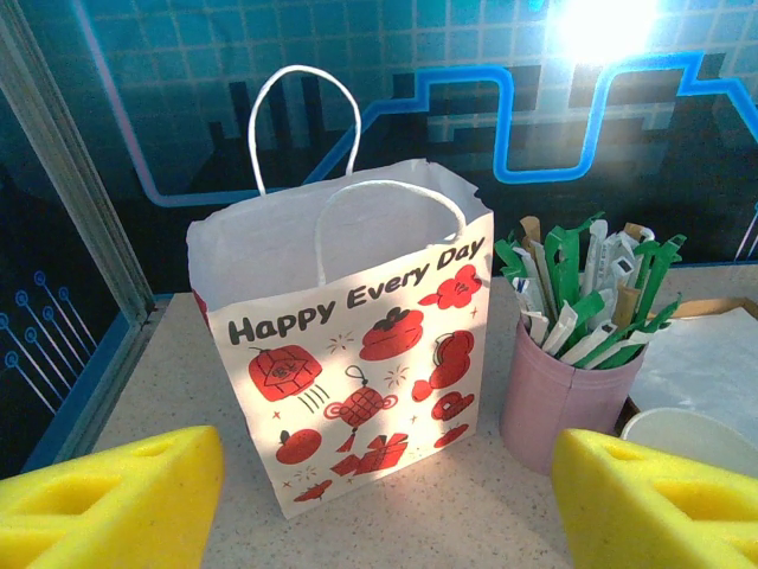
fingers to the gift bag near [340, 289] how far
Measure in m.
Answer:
About 0.196m.
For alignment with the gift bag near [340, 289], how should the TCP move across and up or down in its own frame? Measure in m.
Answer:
0.028m left, then 0.060m down.
